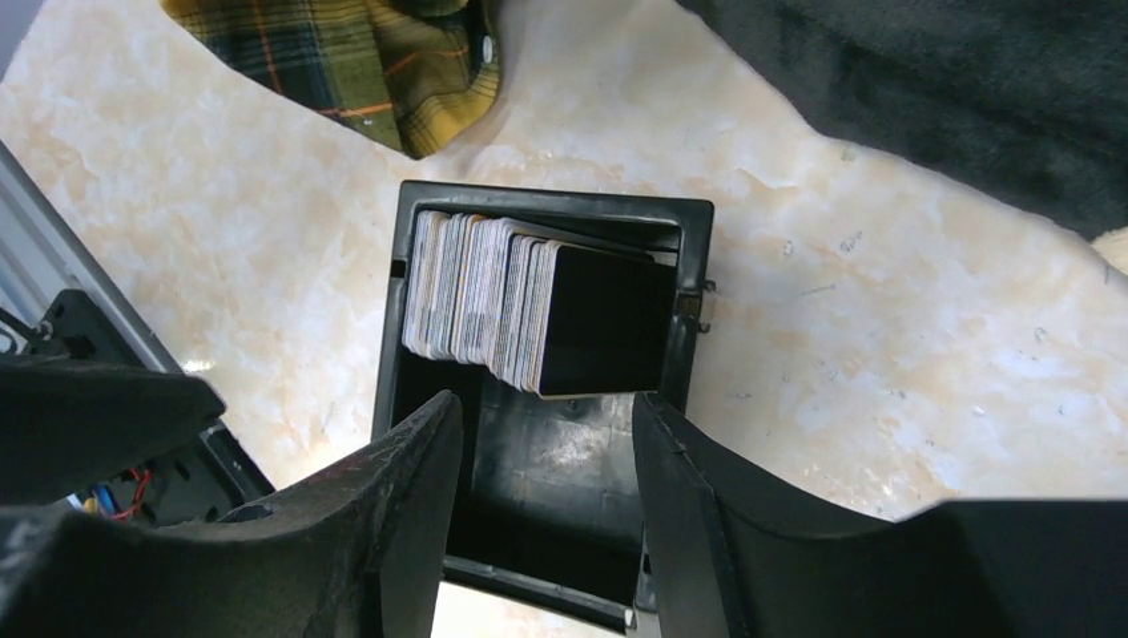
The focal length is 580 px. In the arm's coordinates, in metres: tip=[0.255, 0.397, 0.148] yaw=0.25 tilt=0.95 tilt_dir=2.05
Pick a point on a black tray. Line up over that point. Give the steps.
Black tray: at (546, 524)
Spot straight below the gripper: (613, 384)
Error right in the image ~ -0.045 m
Error up in the image ~ -0.073 m
Image right, in the arm's axes = (cos(yaw), sin(yaw)) = (cos(0.25), sin(0.25)) = (0.969, 0.247)
Image up, in the arm's axes = (-sin(yaw), cos(yaw)) = (-0.247, 0.969)
Move = error right * image right + error up * image up = -0.045 * (0.969, 0.247) + (-0.073) * (-0.247, 0.969) = (-0.026, -0.082) m
New position = tip + move = (0.255, 0.397) + (-0.026, -0.082) = (0.229, 0.315) m
Distance to move = sqrt((-0.026)**2 + (-0.082)**2) = 0.086 m
Lined up before the move (within 0.02 m)? 0.086 >= 0.02, so no
